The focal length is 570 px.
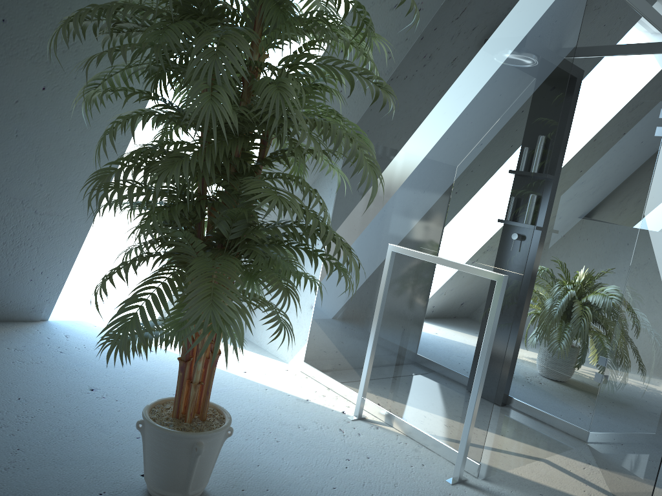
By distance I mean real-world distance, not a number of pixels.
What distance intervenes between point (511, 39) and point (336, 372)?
72.3 inches

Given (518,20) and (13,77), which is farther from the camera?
(518,20)

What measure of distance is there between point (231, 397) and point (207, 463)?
913 millimetres

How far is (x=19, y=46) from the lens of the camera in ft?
6.86

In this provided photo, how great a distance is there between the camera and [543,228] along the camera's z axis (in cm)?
327

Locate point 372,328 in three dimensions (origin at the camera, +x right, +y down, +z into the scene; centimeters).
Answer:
(20, 38, 272)

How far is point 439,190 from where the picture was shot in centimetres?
265

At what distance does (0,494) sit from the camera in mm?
1686

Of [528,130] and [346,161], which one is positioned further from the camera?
[528,130]

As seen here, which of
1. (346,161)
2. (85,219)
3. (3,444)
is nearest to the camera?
(346,161)

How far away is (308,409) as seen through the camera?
2761 millimetres

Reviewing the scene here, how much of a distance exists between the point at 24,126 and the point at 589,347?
9.60 ft

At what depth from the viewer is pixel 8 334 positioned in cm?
299

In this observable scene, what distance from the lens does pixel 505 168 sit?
2.40 metres

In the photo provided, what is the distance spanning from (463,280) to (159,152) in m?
1.49

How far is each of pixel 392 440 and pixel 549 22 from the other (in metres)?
1.90

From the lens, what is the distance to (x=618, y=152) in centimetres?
304

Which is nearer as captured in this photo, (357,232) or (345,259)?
(345,259)

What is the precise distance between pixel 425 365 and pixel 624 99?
70.3 inches

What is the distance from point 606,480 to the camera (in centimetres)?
259

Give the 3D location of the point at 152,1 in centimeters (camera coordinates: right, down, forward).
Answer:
(-54, -75, 174)

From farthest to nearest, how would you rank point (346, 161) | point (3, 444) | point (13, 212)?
point (13, 212)
point (3, 444)
point (346, 161)

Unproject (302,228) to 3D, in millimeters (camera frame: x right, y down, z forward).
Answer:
(-81, -56, 1614)
